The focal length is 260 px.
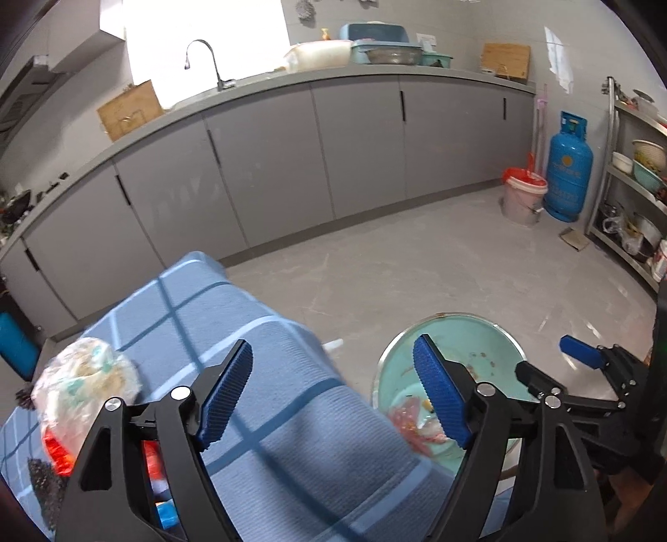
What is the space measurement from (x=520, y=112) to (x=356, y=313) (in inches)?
68.21

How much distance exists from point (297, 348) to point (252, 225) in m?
0.96

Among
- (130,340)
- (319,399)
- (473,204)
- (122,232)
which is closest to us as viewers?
(319,399)

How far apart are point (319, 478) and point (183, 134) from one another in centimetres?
106.0

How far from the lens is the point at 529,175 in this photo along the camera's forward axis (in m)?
0.98

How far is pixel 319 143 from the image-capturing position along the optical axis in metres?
0.97

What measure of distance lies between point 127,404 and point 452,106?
1.53 metres

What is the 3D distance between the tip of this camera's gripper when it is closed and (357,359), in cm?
66.7

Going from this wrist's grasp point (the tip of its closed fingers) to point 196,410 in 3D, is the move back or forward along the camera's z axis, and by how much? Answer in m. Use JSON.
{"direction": "back", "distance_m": 0.065}

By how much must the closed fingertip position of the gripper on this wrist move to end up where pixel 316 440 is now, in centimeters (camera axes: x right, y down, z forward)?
(-1.0, 8.8, 3.1)

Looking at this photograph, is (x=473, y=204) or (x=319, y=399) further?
(x=473, y=204)

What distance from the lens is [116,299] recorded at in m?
1.02

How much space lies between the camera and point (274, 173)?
38.80 inches

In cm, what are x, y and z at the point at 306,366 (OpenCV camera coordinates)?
(-2.1, 8.1, 21.4)

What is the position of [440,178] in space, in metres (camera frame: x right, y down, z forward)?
(0.607, -0.530, 1.265)

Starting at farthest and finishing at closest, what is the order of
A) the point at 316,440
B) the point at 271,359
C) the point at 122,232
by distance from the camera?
the point at 122,232, the point at 271,359, the point at 316,440

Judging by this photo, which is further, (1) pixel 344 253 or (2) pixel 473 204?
(2) pixel 473 204

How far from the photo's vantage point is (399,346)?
1.043ft

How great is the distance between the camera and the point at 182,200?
905 millimetres

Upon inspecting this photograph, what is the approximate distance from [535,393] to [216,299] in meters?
0.34

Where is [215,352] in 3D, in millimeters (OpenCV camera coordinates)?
(-117, 80, 237)

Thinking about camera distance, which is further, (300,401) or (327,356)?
(327,356)

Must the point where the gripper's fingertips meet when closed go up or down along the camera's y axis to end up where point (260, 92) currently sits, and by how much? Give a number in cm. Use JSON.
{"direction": "up", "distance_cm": 71.2}

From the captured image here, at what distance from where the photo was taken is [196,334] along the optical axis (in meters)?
0.26

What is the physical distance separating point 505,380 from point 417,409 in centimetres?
18.5

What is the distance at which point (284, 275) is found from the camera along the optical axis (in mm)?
1095

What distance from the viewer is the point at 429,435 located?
0.36 meters
